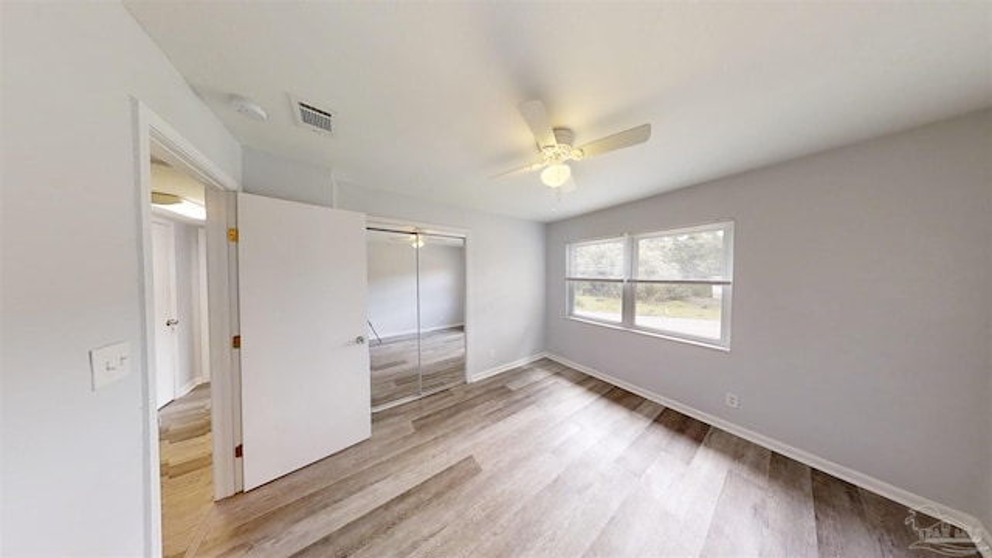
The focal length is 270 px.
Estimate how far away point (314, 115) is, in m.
1.48
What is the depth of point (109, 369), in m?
0.81
